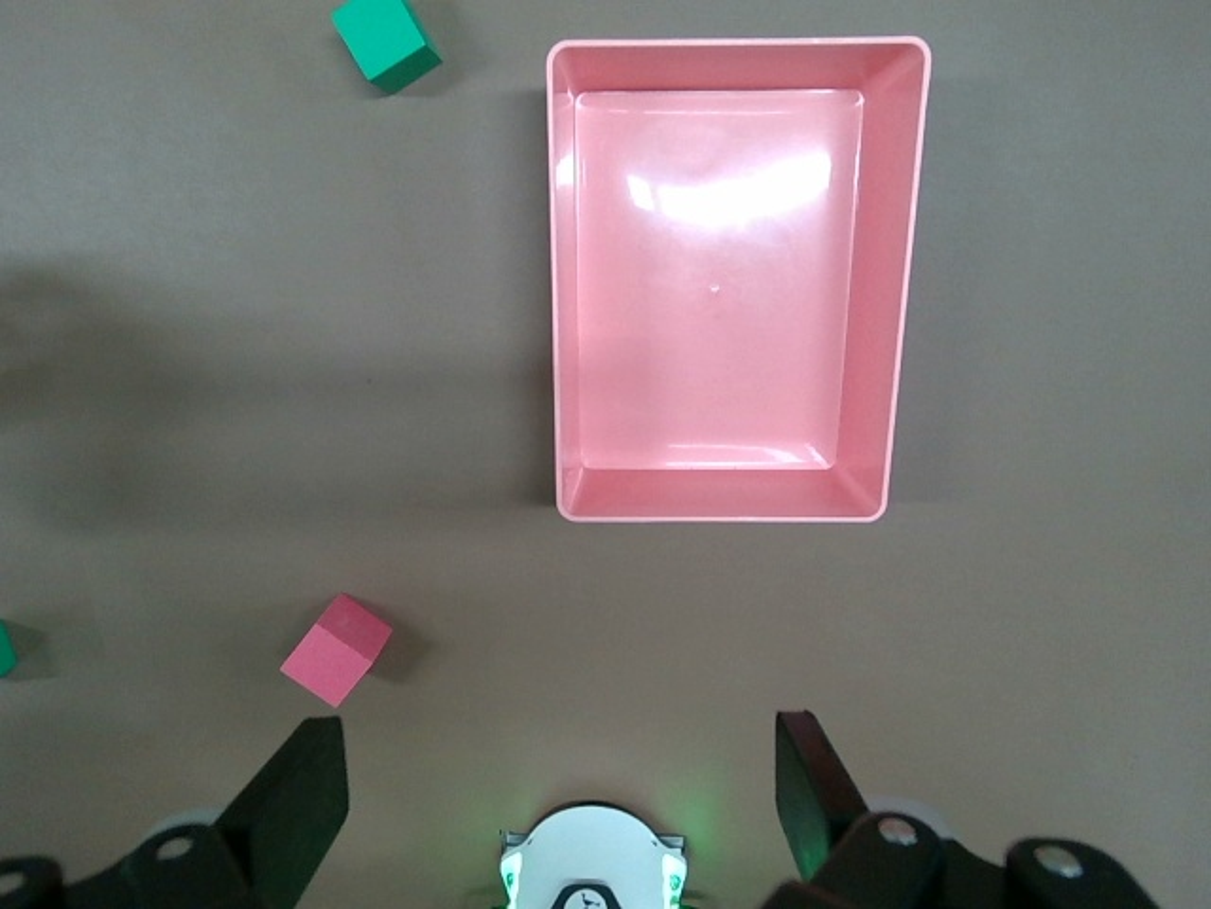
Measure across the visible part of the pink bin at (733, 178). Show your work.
True size ≈ 32.8 cm
Opposite edges: (738, 42), (738, 519)
Size in pixels = 519 - 42 = 477 px
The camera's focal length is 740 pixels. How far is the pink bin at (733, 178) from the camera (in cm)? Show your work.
Distance = focal length · true size / size in pixels = 740 · 32.8 / 477 = 50.9 cm
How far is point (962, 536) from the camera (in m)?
0.64
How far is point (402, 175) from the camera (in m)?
0.57
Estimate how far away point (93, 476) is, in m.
0.65
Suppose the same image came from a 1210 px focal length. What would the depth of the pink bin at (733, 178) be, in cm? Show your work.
Distance = focal length · true size / size in pixels = 1210 · 32.8 / 477 = 83.2 cm
